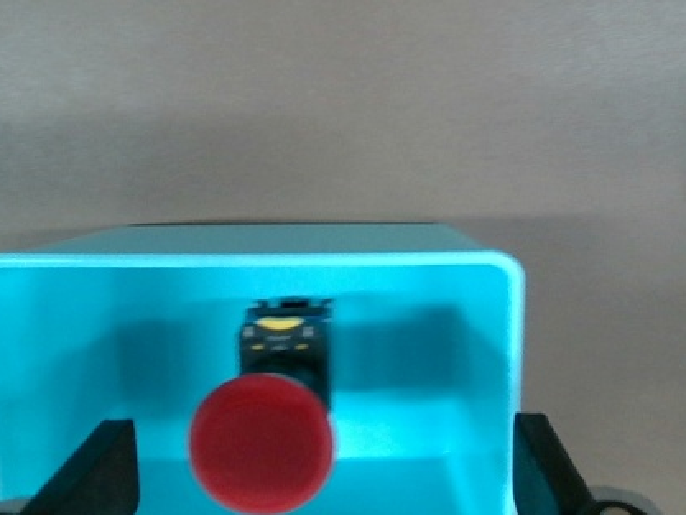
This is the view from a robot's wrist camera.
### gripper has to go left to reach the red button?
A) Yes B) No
A) Yes

